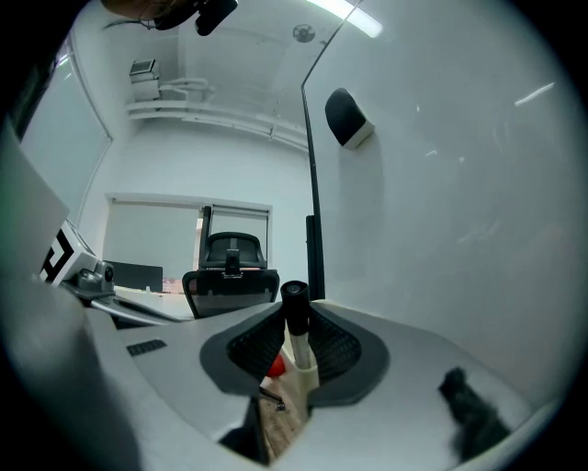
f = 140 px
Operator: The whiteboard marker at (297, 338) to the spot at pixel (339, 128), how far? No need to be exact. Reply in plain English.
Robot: Around 26 cm.
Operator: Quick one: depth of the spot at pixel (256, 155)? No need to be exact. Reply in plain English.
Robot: It's about 177 cm away.
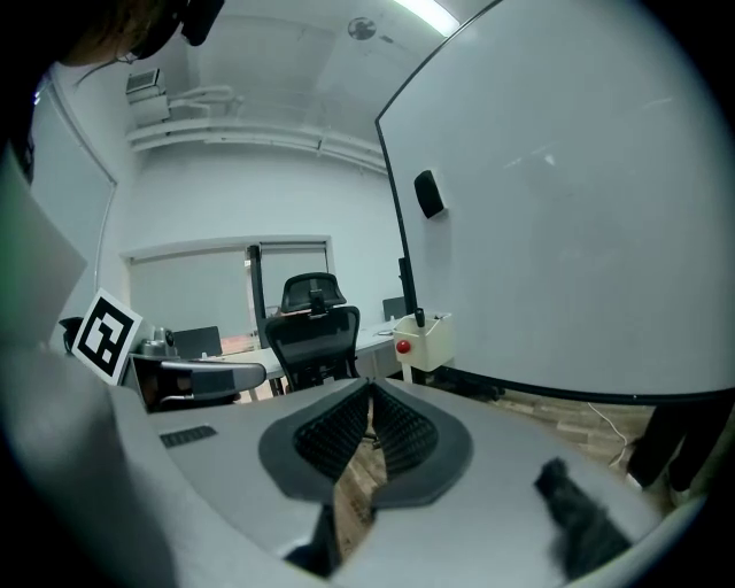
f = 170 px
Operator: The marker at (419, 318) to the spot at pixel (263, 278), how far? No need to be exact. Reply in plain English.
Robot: Around 176 cm.
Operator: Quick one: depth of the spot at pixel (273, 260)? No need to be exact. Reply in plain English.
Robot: It's about 166 cm away.
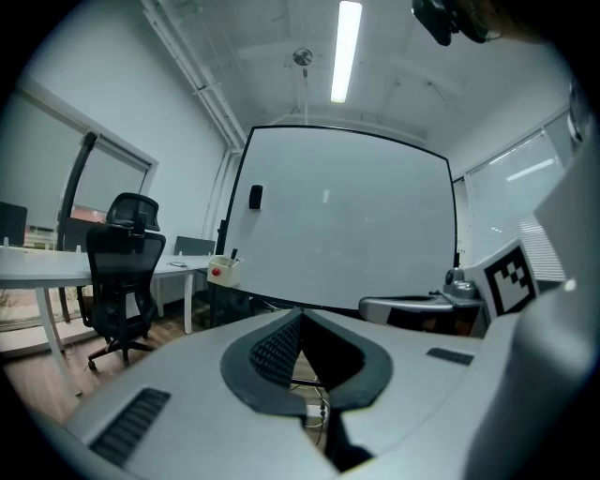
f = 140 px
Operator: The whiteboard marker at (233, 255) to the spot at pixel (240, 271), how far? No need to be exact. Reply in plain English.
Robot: Around 8 cm.
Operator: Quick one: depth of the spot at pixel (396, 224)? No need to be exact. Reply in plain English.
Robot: It's about 56 cm away.
